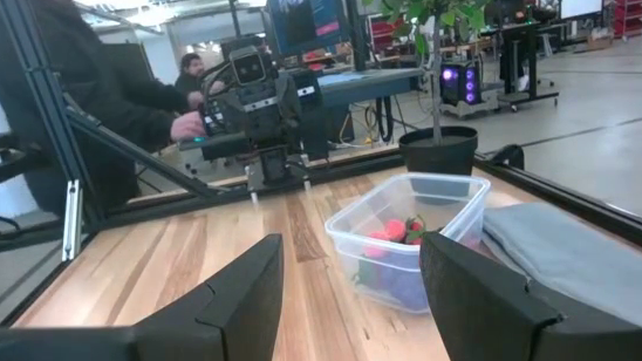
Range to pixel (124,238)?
0.672 m
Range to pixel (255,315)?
0.074 m
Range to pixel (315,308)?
0.400 m
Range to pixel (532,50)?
4.463 m
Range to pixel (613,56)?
5.496 m
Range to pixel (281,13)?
1.218 m
